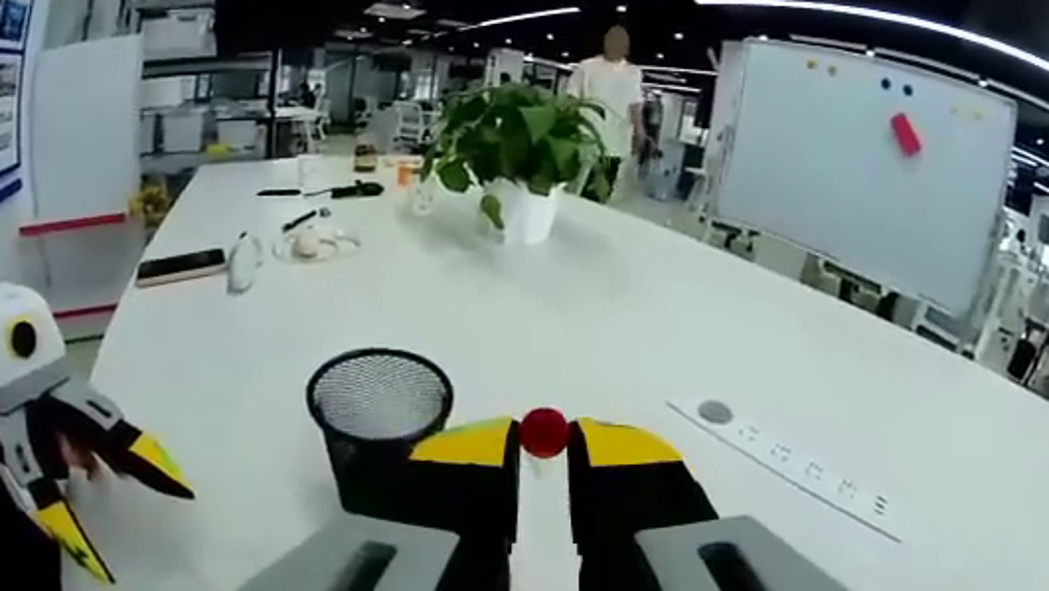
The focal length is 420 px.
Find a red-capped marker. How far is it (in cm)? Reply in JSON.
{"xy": [542, 433], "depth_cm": 10.4}
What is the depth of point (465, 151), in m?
0.73
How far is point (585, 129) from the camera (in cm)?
76.2
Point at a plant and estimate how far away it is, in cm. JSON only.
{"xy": [532, 137], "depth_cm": 62.4}
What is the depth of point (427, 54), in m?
5.11
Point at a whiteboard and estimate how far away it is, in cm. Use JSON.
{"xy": [818, 172], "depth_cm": 97.3}
